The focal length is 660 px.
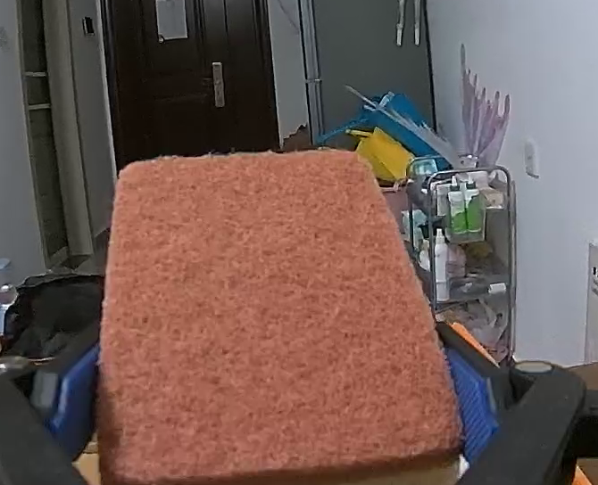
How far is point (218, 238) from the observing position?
0.144 meters

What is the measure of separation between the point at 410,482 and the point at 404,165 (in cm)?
235.8

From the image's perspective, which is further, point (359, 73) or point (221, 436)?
point (359, 73)

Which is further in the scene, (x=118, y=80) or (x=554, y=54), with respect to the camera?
(x=118, y=80)

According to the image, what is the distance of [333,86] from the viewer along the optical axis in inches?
111.67

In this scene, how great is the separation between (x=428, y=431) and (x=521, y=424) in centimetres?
3.0

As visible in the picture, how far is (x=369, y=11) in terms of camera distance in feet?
9.093

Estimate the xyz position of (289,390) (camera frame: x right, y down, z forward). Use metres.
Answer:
(-0.002, 0.026, 0.116)

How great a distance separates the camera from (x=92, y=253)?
392.3cm

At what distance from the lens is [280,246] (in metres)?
0.143

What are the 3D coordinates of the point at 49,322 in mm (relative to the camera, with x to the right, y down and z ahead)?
(-472, 159, 1201)

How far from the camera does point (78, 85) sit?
12.834 feet

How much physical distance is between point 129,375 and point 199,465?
2.3 centimetres

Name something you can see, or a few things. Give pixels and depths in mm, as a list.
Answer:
- orange sponge [269, 310]: 129 mm

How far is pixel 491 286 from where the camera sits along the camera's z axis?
1961 millimetres

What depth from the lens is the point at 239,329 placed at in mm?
126

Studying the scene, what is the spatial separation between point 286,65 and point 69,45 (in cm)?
152.9
